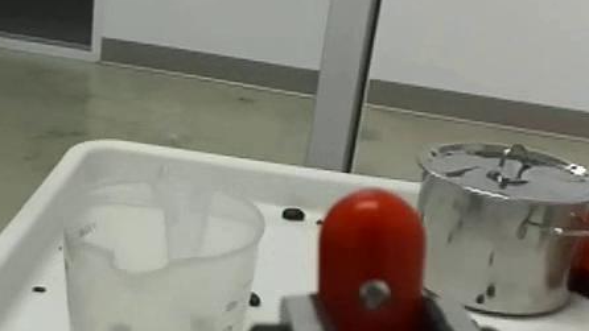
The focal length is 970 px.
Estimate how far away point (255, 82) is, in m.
3.086
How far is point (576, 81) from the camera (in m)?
2.896
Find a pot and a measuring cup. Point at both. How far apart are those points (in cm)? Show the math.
Pot: pixel (510, 201), depth ≈ 47.7 cm
Measuring cup: pixel (164, 236), depth ≈ 42.3 cm
Difference across the image ≈ 17.0 cm
Depth difference = 47.7 − 42.3 = 5.4 cm
Distance = √(difference across the image² + depth difference²) = √(17.0² + 5.4²) = 17.8 cm
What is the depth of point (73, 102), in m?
2.855
